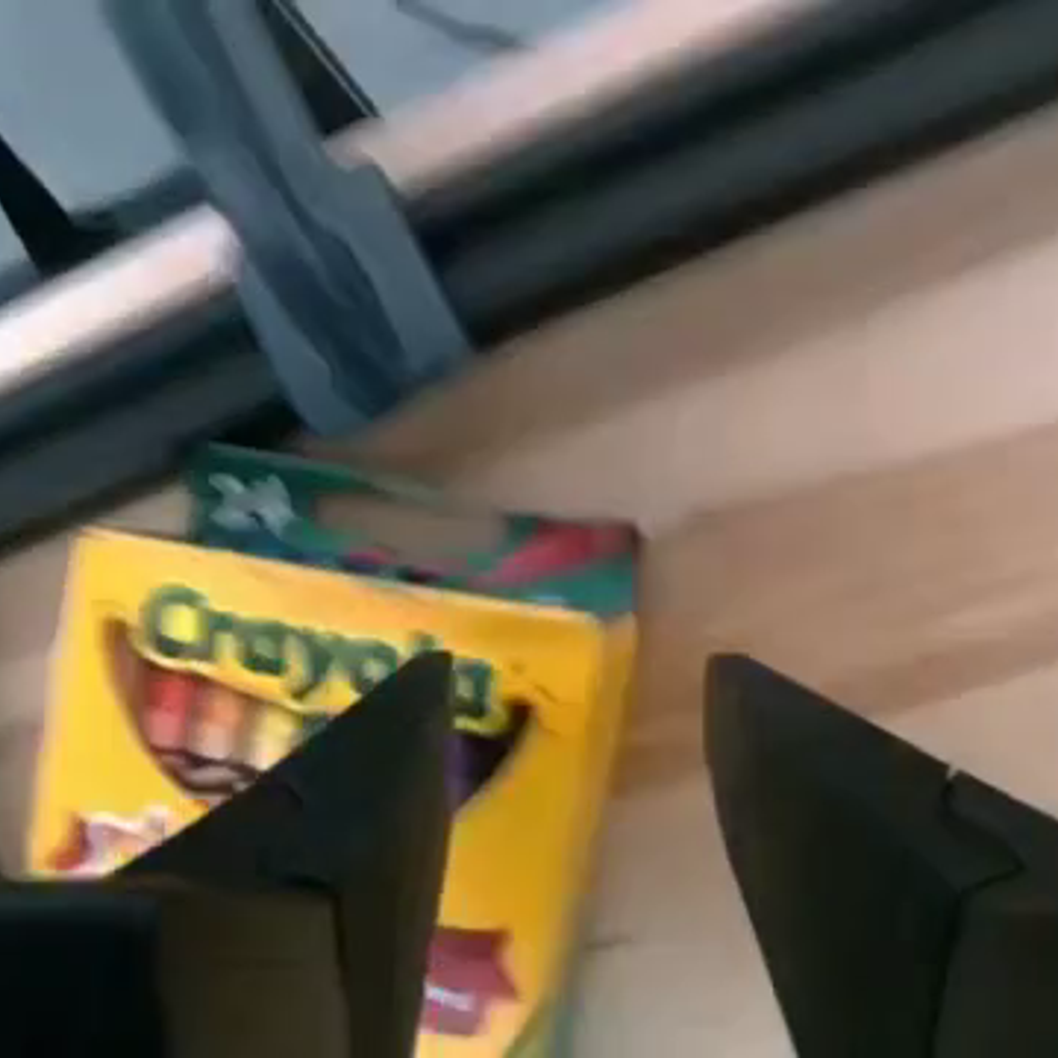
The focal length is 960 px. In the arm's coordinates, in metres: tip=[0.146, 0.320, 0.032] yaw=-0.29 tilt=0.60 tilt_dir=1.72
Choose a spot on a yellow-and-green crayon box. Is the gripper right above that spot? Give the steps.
Yellow-and-green crayon box: at (533, 815)
Where the gripper would land: (592, 703)
Gap right in the image ≈ -0.008 m
Gap up in the image ≈ -0.013 m
Image right, in the arm's axes = (cos(yaw), sin(yaw)) = (cos(-0.29), sin(-0.29)) = (0.958, -0.286)
Image up, in the arm's axes = (-sin(yaw), cos(yaw)) = (0.286, 0.958)
Move = gap right × image right + gap up × image up = -0.008 × (0.958, -0.286) + (-0.013) × (0.286, 0.958) = (-0.011, -0.010) m
New position = tip + move = (0.146, 0.320) + (-0.011, -0.010) = (0.135, 0.310) m
Distance to move = √((-0.011)² + (-0.010)²) = 0.015 m
Lined up (within 0.02 m)? 0.015 < 0.02, so yes
